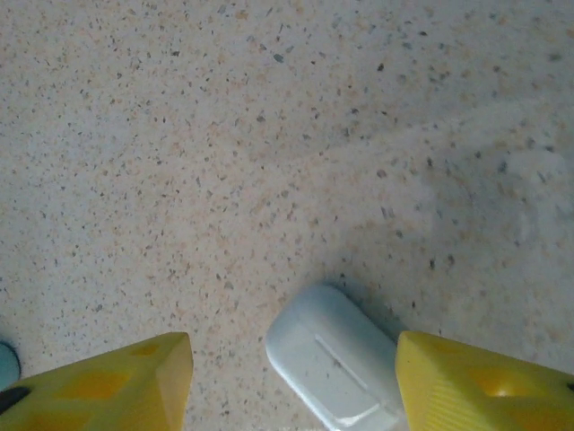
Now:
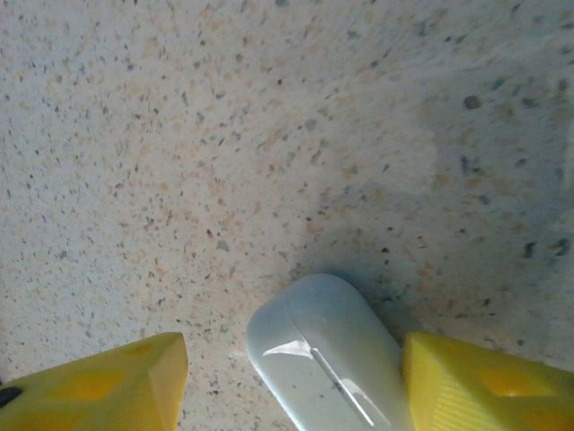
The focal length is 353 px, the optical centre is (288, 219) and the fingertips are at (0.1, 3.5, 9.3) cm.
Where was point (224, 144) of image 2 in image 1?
[227, 210]
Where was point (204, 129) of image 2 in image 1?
[212, 201]
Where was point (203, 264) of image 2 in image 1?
[214, 301]
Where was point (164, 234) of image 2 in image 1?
[183, 281]
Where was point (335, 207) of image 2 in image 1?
[308, 249]
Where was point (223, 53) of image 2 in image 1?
[224, 150]
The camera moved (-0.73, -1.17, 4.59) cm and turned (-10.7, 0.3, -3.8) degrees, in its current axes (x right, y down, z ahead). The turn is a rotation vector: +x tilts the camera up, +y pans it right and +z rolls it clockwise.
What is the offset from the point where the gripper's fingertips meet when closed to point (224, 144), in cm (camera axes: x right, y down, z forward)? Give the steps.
In image 1: (227, 210)
Lens distortion: small
With the camera's turn undone = (227, 210) rotated by (10.7, -0.3, 3.8) degrees = (227, 139)
Shift in y = 139 - 144 = -5 px, too small to triangulate
Depth by eye ≈ 11.8 cm
Right of the camera = (x - centre x) · depth / focal length = (224 - 288) · 11.8 / 353 = -2.1 cm
Down from the camera = (y - centre y) · depth / focal length = (144 - 219) · 11.8 / 353 = -2.5 cm
From the fingertips = (right, down, depth) - fingertips = (-2.1, -2.5, 11.8) - (0.1, 3.5, 9.3) = (-2.2, -6.0, 2.5) cm
Between the fingers? no
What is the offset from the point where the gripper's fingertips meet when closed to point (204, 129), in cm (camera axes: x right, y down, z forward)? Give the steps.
In image 1: (212, 201)
Lens distortion: small
With the camera's turn undone = (212, 201) rotated by (10.7, -0.3, 3.8) degrees = (211, 128)
Shift in x = 211 - 204 = 7 px, too small to triangulate
Depth by eye ≈ 12.0 cm
Right of the camera = (x - centre x) · depth / focal length = (204 - 288) · 12.0 / 353 = -2.9 cm
Down from the camera = (y - centre y) · depth / focal length = (129 - 219) · 12.0 / 353 = -3.1 cm
From the fingertips = (right, down, depth) - fingertips = (-2.9, -3.1, 12.0) - (0.1, 3.5, 9.3) = (-3.0, -6.6, 2.7) cm
Between the fingers? no
